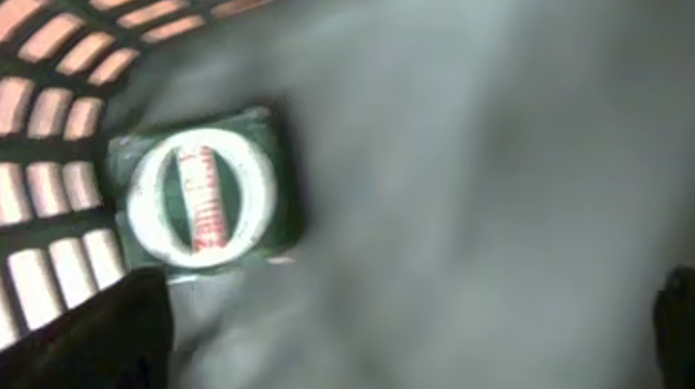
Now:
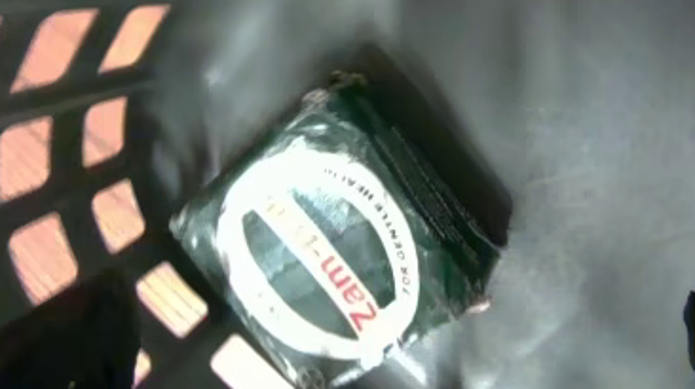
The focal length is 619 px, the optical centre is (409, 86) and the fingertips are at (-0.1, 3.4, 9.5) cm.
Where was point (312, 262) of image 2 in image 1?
[192, 200]
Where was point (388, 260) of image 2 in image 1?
[240, 215]
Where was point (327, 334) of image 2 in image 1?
[174, 247]
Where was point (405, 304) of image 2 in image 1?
[237, 243]
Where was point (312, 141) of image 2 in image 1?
[241, 131]
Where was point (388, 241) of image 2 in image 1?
[248, 204]
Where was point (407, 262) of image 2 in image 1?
[251, 219]
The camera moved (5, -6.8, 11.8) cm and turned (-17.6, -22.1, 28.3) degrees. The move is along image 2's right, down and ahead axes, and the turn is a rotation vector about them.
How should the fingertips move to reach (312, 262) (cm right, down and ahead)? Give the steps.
Same point in image 1: (192, 200)
Lens distortion: small
Without the rotation = (192, 200) rotated by (17.6, 22.1, -28.3) degrees = (462, 39)
Disparity in y = 39 - 262 = -223 px
Pixels from centre = 39 - 86 = -47 px
Depth = (focal length * move down - pixels from centre * move ahead) / disparity = (619 * (-6.8) - (-47) * 11.8) / (-223) = (-4209.2 - (-554.6)) / (-223) = -3654.6 / (-223) = 16.4 cm
Right of the camera = (x - centre x) * depth / focal length = (312 - 409) * 16.4 / 619 = -2.6 cm
Down from the camera = (y - centre y) * depth / focal length = (262 - 86) * 16.4 / 619 = 4.7 cm
Offset = (right, down, depth) - fingertips = (-2.6, 4.7, 16.4) - (-0.1, 3.4, 9.5) = (-2.5, 1.3, 6.9) cm
Between the fingers? no
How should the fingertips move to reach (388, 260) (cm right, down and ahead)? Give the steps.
Same point in image 1: (240, 215)
Lens distortion: small
Without the rotation = (240, 215) rotated by (17.6, 22.1, -28.3) degrees = (509, 32)
Disparity in y = 32 - 260 = -228 px
Pixels from centre = 32 - 86 = -54 px
Depth = (focal length * move down - pixels from centre * move ahead) / disparity = (619 * (-6.8) - (-54) * 11.8) / (-228) = (-4209.2 - (-637.2)) / (-228) = -3572 / (-228) = 15.7 cm
Right of the camera = (x - centre x) * depth / focal length = (388 - 409) * 15.7 / 619 = -0.5 cm
Down from the camera = (y - centre y) * depth / focal length = (260 - 86) * 15.7 / 619 = 4.4 cm
Offset = (right, down, depth) - fingertips = (-0.5, 4.4, 15.7) - (-0.1, 3.4, 9.5) = (-0.4, 1.0, 6.2) cm
Between the fingers? no
